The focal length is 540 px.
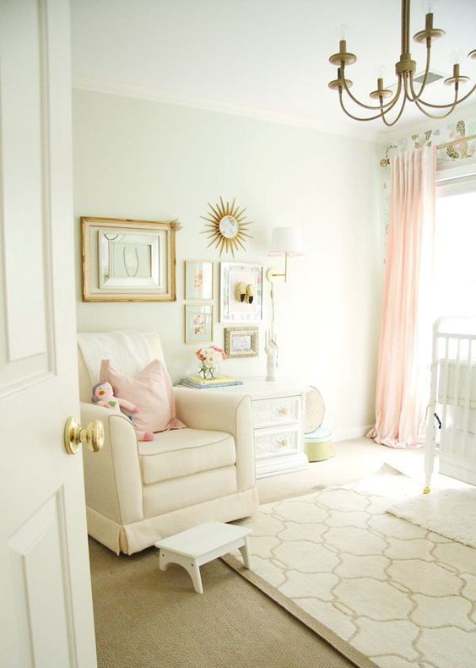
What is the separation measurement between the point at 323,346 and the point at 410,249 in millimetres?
1025

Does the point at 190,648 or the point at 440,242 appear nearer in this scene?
the point at 190,648

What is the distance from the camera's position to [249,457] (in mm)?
2857

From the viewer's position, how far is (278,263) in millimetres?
4090

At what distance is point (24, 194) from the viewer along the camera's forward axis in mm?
782

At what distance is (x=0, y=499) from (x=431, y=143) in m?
4.23

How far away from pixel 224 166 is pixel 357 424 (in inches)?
94.7

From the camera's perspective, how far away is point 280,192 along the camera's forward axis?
4.05 m

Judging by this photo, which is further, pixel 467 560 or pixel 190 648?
pixel 467 560

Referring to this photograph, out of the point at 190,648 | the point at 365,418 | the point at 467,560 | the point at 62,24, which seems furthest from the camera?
the point at 365,418

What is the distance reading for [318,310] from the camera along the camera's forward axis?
4.33 meters

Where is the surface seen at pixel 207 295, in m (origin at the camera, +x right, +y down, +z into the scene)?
(-0.22, -0.27, 3.78)

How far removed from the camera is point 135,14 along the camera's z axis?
2525mm

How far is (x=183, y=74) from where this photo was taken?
324cm

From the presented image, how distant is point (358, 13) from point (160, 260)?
1808 millimetres

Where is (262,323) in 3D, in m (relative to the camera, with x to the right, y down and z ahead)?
(0.19, -0.08, 4.04)

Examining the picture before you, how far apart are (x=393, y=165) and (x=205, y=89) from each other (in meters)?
1.70

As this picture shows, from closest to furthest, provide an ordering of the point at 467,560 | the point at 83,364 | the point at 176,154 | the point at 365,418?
the point at 467,560
the point at 83,364
the point at 176,154
the point at 365,418

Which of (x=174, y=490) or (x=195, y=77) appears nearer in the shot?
(x=174, y=490)

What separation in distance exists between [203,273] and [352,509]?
71.7 inches

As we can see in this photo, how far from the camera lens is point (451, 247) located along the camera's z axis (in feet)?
13.5

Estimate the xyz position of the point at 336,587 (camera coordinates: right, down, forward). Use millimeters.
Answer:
(403, 1036, 2193)

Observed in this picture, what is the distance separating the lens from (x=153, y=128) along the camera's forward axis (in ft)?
11.4
